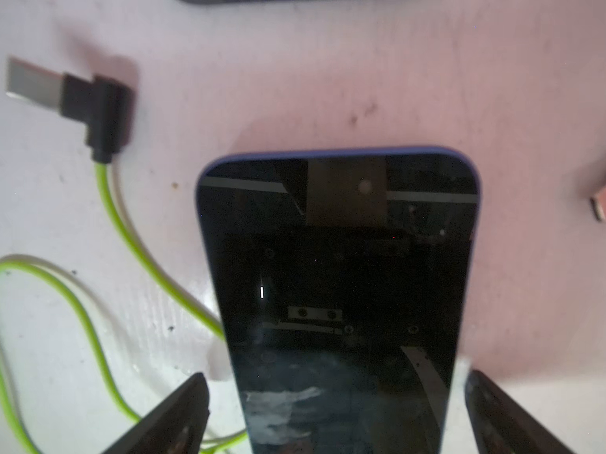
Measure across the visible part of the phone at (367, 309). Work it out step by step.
True span ≈ 7.3 cm
Opposite edges: (220, 309), (462, 309)
Span in the image = 462 - 220 = 242 px
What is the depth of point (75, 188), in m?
0.079
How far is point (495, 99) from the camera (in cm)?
6.8
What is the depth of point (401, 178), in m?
0.067
